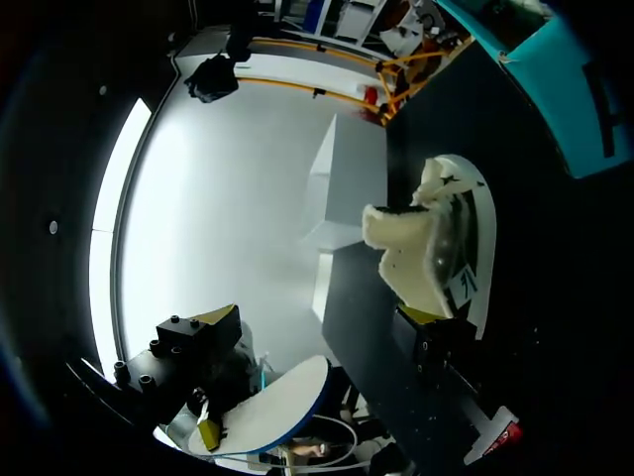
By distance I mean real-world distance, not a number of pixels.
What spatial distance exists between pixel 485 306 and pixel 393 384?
0.759ft

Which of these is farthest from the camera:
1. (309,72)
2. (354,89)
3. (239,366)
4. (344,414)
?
(354,89)

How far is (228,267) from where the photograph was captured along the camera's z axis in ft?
5.075

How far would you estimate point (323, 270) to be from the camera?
158.3 centimetres

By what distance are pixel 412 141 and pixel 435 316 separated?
39.0 cm

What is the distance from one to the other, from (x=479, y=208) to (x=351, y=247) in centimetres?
47.2

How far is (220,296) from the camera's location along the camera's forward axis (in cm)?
151.9

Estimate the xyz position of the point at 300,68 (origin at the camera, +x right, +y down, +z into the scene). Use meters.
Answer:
(-0.196, -1.770, 1.699)

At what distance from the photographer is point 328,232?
521mm

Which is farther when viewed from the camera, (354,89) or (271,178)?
(354,89)

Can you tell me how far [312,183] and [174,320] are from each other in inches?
31.15

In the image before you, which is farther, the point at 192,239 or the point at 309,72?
the point at 309,72

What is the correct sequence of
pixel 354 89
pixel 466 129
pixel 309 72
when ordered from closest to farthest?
pixel 466 129 → pixel 309 72 → pixel 354 89

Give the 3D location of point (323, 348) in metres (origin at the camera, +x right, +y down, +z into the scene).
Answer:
(0.037, 0.984, 1.649)

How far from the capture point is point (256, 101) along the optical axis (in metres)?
1.663

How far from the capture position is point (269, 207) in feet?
5.373

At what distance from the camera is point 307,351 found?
1.618 metres

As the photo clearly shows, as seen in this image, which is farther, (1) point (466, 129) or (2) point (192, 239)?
(2) point (192, 239)

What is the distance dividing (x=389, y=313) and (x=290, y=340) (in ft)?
4.852

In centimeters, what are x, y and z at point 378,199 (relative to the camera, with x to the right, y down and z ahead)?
(13.2, -8.0, 44.8)

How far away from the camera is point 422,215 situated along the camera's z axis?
17.4cm

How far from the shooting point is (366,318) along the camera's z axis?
457 mm

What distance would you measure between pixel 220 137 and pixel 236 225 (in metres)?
0.832
